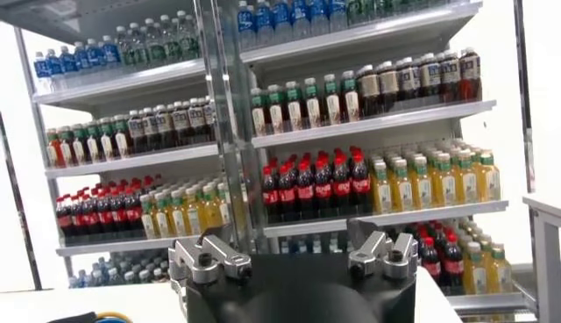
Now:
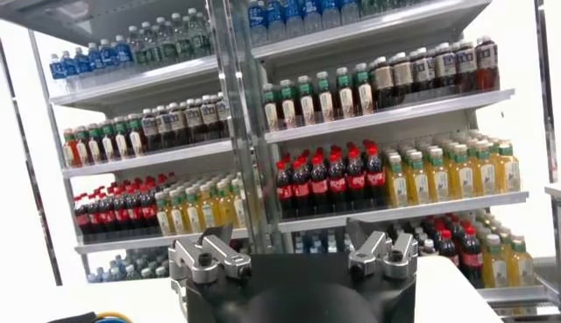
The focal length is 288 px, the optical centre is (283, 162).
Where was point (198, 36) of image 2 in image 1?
[187, 39]
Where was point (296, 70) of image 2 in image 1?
[285, 76]
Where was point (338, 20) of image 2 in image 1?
[327, 27]
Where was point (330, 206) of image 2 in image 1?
[315, 212]
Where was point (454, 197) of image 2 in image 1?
[437, 204]
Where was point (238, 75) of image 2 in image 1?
[226, 78]
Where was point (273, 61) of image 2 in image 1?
[261, 65]
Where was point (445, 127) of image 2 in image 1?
[430, 136]
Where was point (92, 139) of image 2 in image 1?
[77, 140]
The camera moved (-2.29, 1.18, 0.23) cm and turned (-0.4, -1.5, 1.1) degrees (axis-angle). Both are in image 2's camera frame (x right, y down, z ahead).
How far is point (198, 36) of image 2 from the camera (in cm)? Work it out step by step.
Same point in image 1: (187, 39)
Lens distortion: small
Corrected for the turn = (187, 39) rotated by (0.4, 1.5, -1.1) degrees = (193, 39)
Disparity in x = 193 - 198 = -5 px, too small to triangulate
Estimated depth: about 120.6 cm
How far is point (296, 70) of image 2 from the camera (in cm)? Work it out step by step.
Same point in image 1: (285, 76)
Lens distortion: small
Corrected for the turn = (285, 76) rotated by (0.4, 1.5, -1.1) degrees = (291, 74)
Disparity in x = 291 - 296 = -5 px, too small to triangulate
Estimated depth: about 141.1 cm
